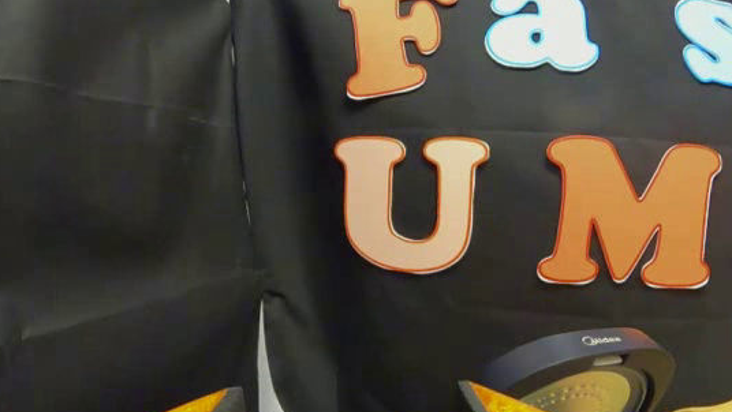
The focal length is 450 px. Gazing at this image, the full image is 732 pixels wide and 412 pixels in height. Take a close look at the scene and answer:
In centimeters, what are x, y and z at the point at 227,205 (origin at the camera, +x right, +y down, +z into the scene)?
(-30.7, -0.2, 93.3)

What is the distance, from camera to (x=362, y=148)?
0.92 meters

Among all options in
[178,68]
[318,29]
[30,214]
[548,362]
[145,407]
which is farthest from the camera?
[318,29]

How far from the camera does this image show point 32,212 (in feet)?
1.51

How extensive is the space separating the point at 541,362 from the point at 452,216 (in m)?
0.57

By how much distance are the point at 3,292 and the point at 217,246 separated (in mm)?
503

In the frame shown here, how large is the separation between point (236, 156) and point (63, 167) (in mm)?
494

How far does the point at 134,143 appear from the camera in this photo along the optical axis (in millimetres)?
669

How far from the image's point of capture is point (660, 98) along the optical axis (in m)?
0.68

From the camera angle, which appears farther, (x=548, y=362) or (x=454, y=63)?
(x=454, y=63)

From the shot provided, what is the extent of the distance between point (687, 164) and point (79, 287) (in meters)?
1.05

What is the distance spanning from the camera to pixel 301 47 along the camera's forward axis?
0.98 meters

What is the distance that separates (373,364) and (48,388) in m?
0.72

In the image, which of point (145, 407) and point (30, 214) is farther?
point (145, 407)

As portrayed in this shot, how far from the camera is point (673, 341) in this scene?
66.8cm

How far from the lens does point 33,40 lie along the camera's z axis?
0.45 metres

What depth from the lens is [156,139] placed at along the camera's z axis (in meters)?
0.72

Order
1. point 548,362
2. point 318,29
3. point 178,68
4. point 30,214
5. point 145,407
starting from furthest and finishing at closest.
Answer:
point 318,29 > point 178,68 > point 145,407 > point 30,214 > point 548,362

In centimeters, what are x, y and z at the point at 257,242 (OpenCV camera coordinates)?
(-25.8, 9.8, 101.5)

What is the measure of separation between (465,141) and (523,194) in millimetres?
164

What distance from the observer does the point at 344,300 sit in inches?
39.82

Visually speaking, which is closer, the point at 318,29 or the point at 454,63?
the point at 454,63

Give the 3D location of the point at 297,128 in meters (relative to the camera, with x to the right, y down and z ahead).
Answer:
(-0.162, -0.207, 1.006)
